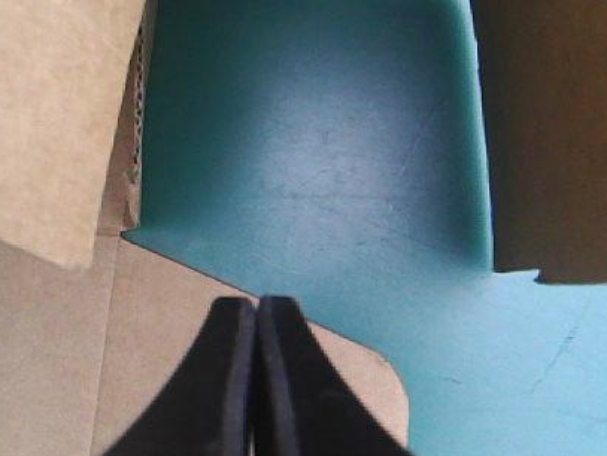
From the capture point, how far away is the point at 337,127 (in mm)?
249

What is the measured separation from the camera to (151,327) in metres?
0.243

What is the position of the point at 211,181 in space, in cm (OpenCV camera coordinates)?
(-3.1, -1.6, 24.8)

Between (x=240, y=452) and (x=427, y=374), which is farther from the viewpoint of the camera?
(x=427, y=374)

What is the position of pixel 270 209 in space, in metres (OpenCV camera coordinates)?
(-0.011, -0.006, 0.247)

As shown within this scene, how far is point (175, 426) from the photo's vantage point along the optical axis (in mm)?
82

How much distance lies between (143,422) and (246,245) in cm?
16.4

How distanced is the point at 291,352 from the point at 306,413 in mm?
14

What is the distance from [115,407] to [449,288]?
114 millimetres

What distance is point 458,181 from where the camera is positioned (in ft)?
0.810

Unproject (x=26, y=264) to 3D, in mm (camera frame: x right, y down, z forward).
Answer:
(-94, 13, 246)

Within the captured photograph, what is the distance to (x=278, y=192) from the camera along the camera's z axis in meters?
0.247

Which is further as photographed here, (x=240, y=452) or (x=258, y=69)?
(x=258, y=69)

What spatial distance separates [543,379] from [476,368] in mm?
20

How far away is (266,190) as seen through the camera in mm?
247

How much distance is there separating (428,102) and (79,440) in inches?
6.25

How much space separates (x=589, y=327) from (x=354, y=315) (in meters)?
0.072

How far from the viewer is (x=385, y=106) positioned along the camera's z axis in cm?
24.9

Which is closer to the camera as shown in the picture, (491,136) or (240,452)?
(240,452)

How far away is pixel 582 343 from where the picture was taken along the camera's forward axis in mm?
242

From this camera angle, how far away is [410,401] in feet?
0.794
